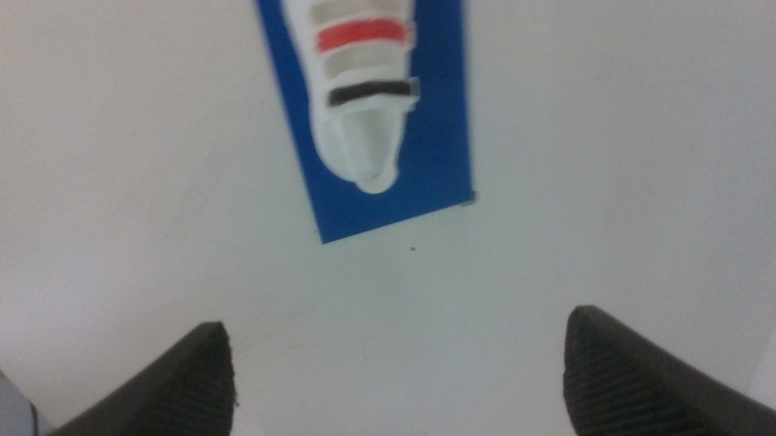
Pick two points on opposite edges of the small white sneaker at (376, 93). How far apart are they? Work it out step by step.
True size ≈ 4.9 cm
Endpoints: (309, 98), (417, 91)
Size in pixels = √((417 - 309)² + (98 - 91)²) = 108 px
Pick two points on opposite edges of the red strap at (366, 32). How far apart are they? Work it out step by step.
True size ≈ 4.1 cm
Endpoints: (318, 38), (407, 28)
Size in pixels = √((407 - 318)² + (38 - 28)²) = 90 px
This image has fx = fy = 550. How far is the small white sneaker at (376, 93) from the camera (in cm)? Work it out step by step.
Distance = focal length × true size / size in pixels = 550 × 4.9 / 108 = 25.0 cm
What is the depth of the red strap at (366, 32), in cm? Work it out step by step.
Distance = focal length × true size / size in pixels = 550 × 4.1 / 90 = 25.1 cm
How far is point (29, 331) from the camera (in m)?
0.309
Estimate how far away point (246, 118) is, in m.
0.278
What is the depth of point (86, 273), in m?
0.300
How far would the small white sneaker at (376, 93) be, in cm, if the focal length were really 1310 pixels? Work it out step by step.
Distance = focal length × true size / size in pixels = 1310 × 4.9 / 108 = 59.4 cm
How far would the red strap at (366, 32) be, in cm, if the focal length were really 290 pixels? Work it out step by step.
Distance = focal length × true size / size in pixels = 290 × 4.1 / 90 = 13.2 cm
